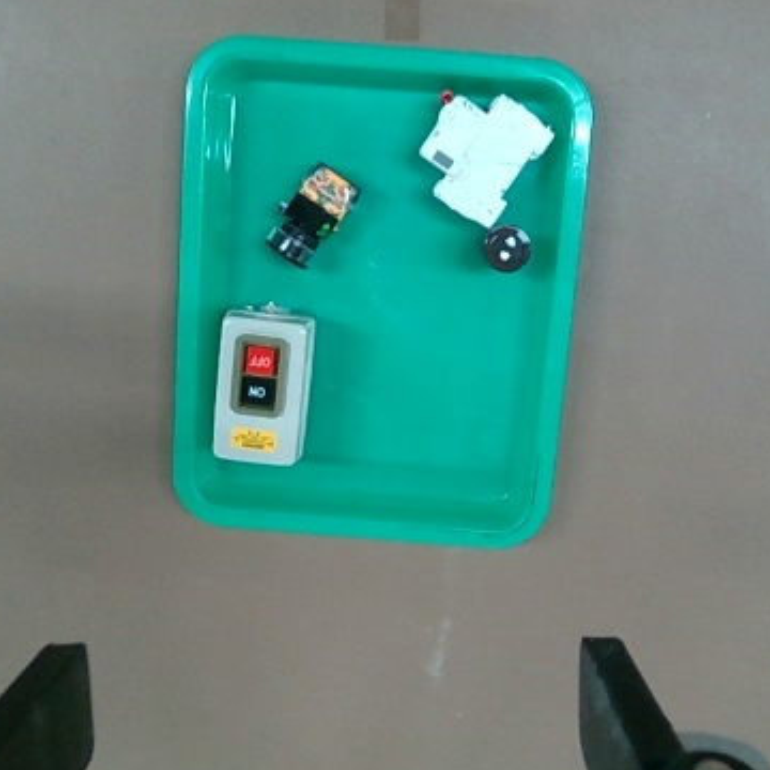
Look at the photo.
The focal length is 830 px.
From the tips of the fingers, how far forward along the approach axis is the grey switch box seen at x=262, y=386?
37.5 cm ahead.
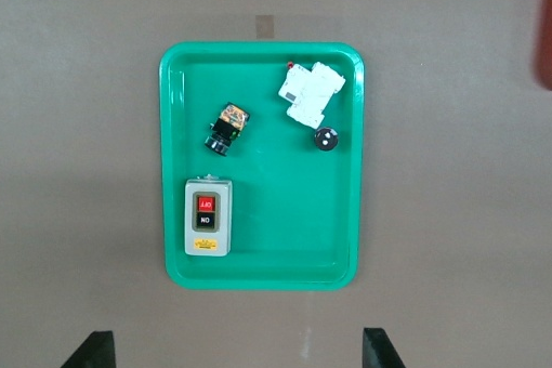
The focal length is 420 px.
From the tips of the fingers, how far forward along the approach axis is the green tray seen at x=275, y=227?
42.8 cm ahead.
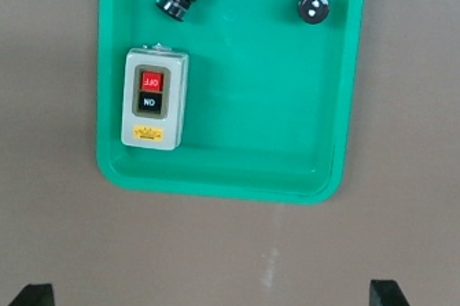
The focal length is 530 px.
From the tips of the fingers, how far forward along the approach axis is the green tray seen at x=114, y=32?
38.8 cm ahead.
